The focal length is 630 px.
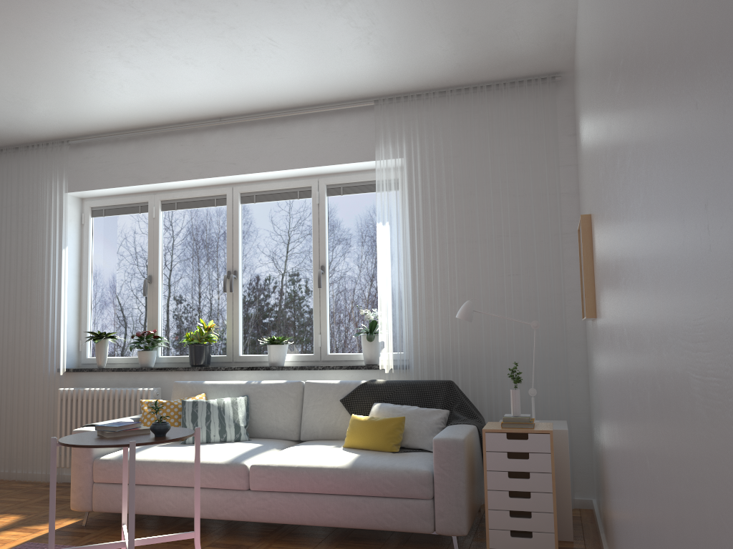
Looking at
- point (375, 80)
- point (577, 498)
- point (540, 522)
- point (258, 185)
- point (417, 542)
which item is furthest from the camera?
point (258, 185)

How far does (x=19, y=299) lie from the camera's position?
5.47 metres

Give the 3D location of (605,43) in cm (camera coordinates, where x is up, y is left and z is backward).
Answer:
(79, -78, -206)

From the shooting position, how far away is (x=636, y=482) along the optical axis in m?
1.80

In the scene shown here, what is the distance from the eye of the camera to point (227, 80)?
434 cm

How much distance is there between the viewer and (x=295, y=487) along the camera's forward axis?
348 cm

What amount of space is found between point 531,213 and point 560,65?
0.99m

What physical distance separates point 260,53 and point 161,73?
0.74m

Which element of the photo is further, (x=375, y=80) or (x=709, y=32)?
(x=375, y=80)

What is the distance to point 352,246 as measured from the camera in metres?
4.99

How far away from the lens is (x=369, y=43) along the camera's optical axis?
151 inches

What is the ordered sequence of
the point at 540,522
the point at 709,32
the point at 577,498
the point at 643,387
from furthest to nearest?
the point at 577,498 → the point at 540,522 → the point at 643,387 → the point at 709,32

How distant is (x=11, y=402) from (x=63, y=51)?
3099 millimetres

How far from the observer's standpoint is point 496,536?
3199mm

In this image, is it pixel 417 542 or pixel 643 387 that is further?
pixel 417 542

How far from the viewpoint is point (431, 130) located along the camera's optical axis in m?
4.52

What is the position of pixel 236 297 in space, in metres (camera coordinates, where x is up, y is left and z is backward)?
(-0.10, 1.06, -5.19)

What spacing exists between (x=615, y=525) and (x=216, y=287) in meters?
3.67

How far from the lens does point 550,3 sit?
3.44 meters

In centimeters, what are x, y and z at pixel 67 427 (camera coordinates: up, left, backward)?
(-113, 237, -503)

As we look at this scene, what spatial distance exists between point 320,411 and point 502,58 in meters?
2.60

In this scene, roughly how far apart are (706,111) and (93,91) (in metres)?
4.52
